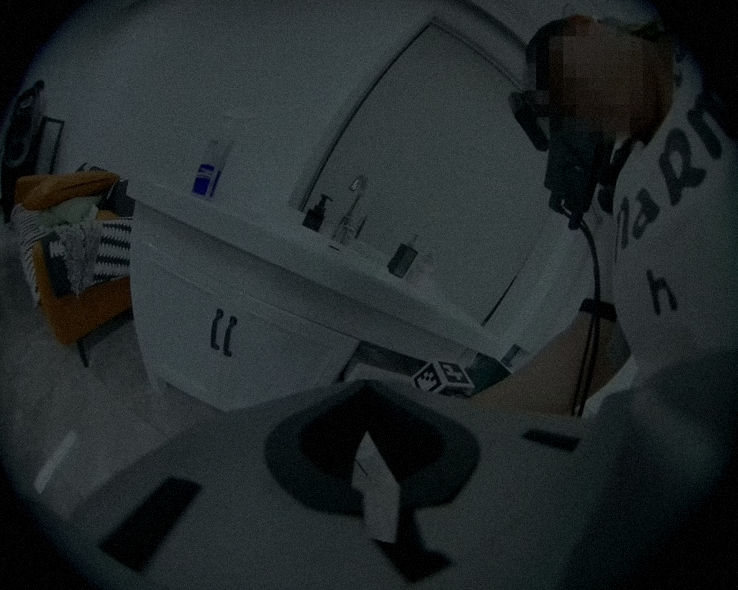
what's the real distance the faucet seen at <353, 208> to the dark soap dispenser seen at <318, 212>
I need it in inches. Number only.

5.3

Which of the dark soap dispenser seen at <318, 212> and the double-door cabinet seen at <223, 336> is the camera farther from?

dark soap dispenser

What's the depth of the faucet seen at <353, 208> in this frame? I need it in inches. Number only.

25.3

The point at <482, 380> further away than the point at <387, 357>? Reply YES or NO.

YES

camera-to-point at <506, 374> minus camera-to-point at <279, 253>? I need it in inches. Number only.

14.3

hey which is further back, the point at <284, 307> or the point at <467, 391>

point at <284, 307>

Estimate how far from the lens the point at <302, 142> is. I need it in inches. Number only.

22.5

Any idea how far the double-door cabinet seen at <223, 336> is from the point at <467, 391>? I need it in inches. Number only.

20.5

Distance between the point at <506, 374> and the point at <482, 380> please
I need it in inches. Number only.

5.4

